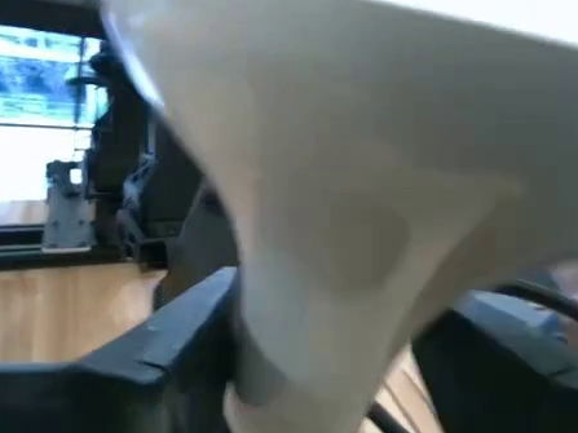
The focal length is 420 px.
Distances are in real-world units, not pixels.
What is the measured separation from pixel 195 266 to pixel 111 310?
29.3cm

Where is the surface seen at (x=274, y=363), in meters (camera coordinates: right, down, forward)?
(-0.003, 0.028, 0.078)

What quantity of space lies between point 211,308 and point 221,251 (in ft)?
0.371

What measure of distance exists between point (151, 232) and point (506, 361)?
0.754 ft

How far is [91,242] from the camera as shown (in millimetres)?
496

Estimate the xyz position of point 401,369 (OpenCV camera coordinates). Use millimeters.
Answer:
(118, 161, 446)

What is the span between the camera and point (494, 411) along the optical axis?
0.068 meters

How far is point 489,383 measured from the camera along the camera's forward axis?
0.226 ft

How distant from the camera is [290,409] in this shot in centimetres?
8.1

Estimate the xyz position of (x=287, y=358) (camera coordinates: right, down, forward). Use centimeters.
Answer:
(0.0, 2.6, 7.5)

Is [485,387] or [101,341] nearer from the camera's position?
[485,387]

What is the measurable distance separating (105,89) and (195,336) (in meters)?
0.386

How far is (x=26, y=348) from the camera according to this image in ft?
1.206

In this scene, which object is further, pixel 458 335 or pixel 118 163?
pixel 118 163

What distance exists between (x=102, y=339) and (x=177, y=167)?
21.6 cm

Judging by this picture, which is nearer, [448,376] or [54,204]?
[448,376]

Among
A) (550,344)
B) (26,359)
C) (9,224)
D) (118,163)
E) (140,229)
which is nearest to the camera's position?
(550,344)

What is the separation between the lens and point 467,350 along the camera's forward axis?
0.075 m

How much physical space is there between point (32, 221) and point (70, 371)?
578 mm

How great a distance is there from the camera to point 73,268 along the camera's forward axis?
0.481 meters

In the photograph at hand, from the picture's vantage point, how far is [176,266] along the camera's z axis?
19.3cm

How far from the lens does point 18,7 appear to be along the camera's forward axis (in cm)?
66.5

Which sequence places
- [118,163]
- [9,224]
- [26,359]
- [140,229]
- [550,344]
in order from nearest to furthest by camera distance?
[550,344] < [140,229] < [26,359] < [118,163] < [9,224]
